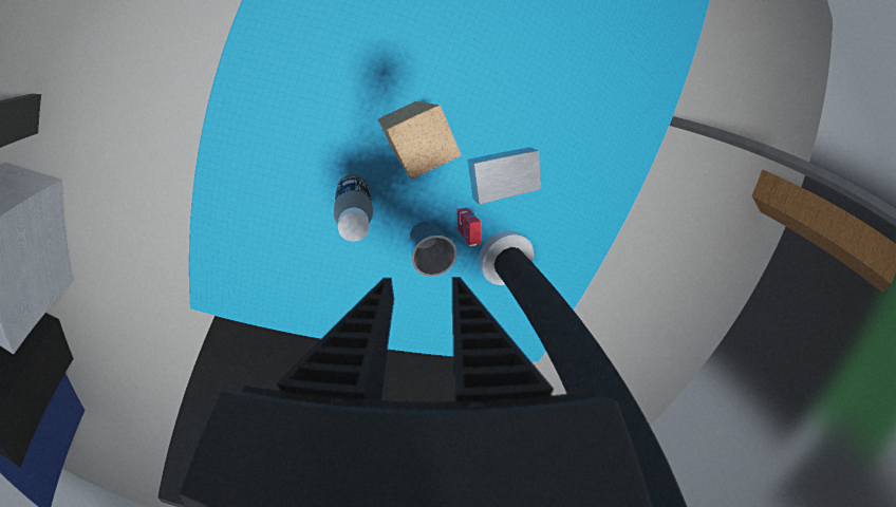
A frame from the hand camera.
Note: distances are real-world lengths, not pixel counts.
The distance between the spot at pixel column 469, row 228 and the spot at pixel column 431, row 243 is 0.07 m.
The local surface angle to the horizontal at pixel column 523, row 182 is 0 degrees.
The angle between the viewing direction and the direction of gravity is 33 degrees.
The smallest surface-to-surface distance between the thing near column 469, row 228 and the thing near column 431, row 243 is 0.02 m.
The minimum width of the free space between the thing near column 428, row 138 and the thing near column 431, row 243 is 0.09 m.
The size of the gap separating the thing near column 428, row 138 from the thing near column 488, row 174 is 0.06 m.
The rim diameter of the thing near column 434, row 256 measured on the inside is 0.05 m.
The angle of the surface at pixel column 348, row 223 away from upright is 90 degrees.
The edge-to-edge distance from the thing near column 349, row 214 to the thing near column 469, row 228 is 0.13 m.
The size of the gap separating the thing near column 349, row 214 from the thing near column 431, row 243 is 0.07 m.
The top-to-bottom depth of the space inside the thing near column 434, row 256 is 0.06 m.
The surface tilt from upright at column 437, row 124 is 90 degrees.
